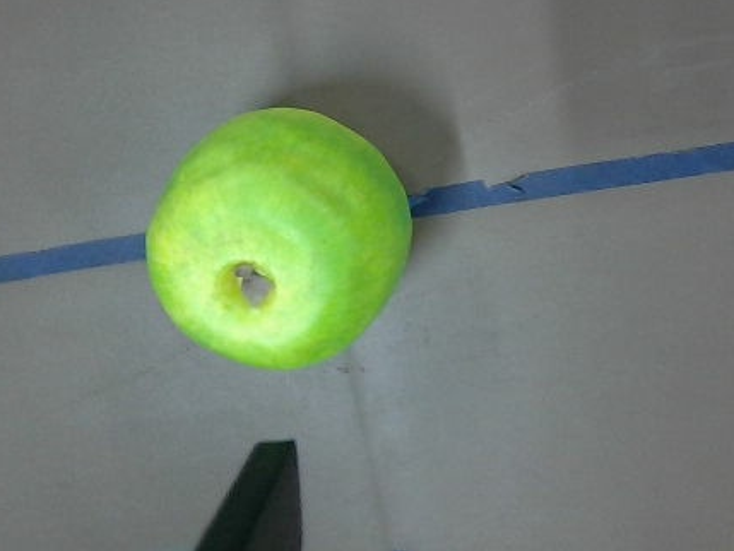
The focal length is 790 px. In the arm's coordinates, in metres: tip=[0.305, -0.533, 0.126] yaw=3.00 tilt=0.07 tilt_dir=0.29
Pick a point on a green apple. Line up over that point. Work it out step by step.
Green apple: pixel (281, 236)
Spot straight below the gripper: (534, 286)
Error right in the picture ≈ -0.071 m
Error up in the picture ≈ 0.032 m
Picture right, in the arm's axes = (cos(yaw), sin(yaw)) = (cos(3.00), sin(3.00)) = (-0.990, 0.141)
Picture up, in the arm's axes = (-sin(yaw), cos(yaw)) = (-0.141, -0.990)
Move = error right × picture right + error up × picture up = -0.071 × (-0.990, 0.141) + 0.032 × (-0.141, -0.990) = (0.066, -0.042) m
Goal = tip + move = (0.305, -0.533) + (0.066, -0.042) = (0.371, -0.575) m
Length of the move = √(0.066² + (-0.042)²) = 0.078 m
Lined up already (within 0.02 m)? 0.078 ≥ 0.02, so no
